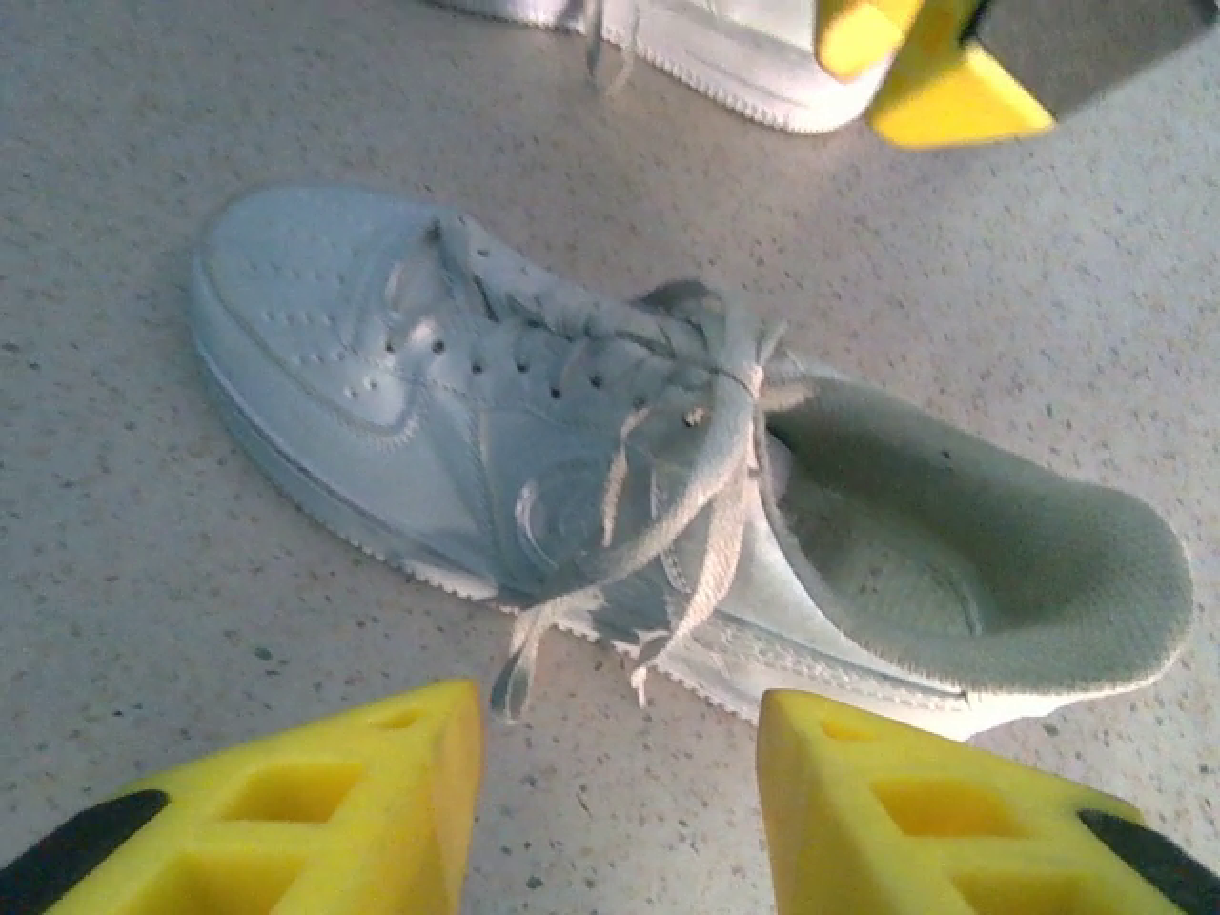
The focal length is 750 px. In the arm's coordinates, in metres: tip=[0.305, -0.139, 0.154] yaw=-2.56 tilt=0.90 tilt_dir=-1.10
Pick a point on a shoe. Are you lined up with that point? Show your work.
Shoe: at (633, 475)
Going straight down, the gripper lands at: (560, 763)
Gap right in the picture ≈ 0.010 m
Gap up in the picture ≈ 0.058 m
Picture right, in the arm's axes = (cos(yaw), sin(yaw)) = (cos(-2.56), sin(-2.56)) = (-0.836, -0.549)
Picture up, in the arm's axes = (-sin(yaw), cos(yaw)) = (0.549, -0.836)
Move = gap right × picture right + gap up × picture up = 0.010 × (-0.836, -0.549) + 0.058 × (0.549, -0.836) = (0.023, -0.054) m
New position = tip + move = (0.305, -0.139) + (0.023, -0.054) = (0.328, -0.193) m
Distance to move = √(0.023² + (-0.054)²) = 0.059 m
Lined up (within 0.02 m)? 0.059 ≥ 0.02, so no
